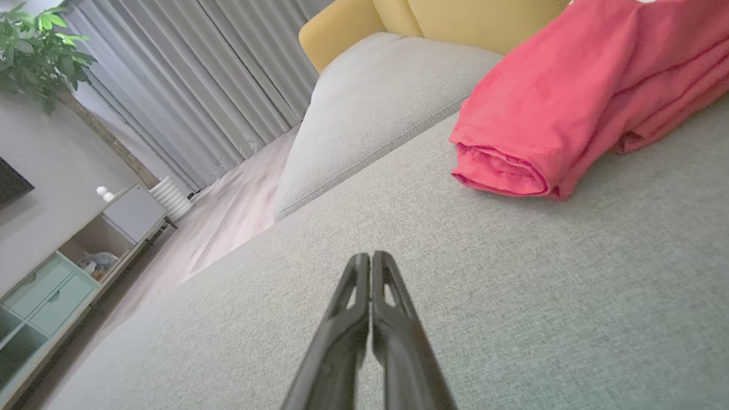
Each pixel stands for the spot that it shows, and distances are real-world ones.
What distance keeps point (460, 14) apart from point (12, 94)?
11.114 ft

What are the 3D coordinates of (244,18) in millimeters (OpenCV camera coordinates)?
(-1085, -1677, 3299)

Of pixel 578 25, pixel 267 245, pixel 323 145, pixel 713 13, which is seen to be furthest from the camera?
pixel 323 145

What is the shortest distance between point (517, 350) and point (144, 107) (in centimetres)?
420.8

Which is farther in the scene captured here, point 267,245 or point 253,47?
point 253,47

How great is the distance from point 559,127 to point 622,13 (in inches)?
3.14

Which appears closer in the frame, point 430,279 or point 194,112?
point 430,279

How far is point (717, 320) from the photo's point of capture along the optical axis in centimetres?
11.7

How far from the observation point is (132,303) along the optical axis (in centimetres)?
201.4

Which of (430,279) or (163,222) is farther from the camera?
(163,222)

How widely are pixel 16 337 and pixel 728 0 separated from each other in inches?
101.40

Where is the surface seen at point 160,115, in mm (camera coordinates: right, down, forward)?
(-2044, -896, 3589)

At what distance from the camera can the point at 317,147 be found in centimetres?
76.1

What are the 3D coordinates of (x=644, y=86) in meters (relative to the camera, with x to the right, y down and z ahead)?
(0.160, -0.068, 0.201)

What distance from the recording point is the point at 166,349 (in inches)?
14.01

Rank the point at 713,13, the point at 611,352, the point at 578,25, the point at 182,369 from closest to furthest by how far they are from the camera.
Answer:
the point at 611,352 < the point at 713,13 < the point at 578,25 < the point at 182,369

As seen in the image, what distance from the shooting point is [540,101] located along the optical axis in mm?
234

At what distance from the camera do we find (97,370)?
1.432 ft

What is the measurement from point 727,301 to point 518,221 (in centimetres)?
10.7

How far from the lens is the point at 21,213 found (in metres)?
2.215

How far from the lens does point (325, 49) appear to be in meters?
2.684

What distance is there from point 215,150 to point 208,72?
0.761 meters

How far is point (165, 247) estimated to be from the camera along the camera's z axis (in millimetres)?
2673
